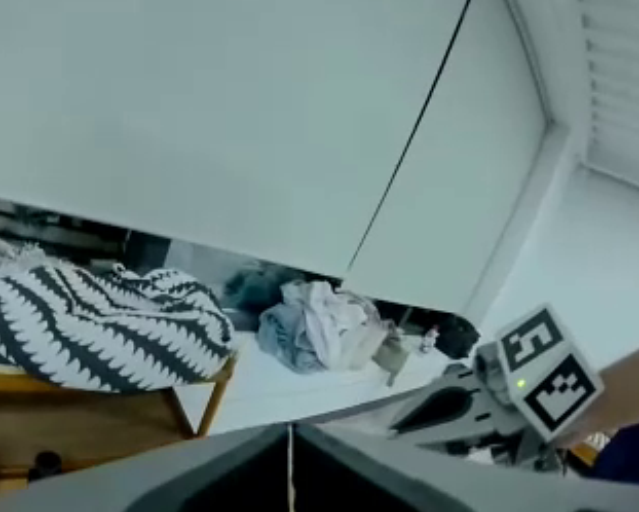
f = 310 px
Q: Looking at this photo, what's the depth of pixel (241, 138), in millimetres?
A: roughly 884 mm
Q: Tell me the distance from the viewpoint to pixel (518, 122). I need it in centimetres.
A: roughly 201.4 cm
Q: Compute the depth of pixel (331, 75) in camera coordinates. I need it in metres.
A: roughly 0.980 m
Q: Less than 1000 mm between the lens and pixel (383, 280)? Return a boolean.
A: false
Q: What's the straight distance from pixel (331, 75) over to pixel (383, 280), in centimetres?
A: roughly 105.2 cm
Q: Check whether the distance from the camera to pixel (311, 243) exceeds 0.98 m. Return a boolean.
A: true
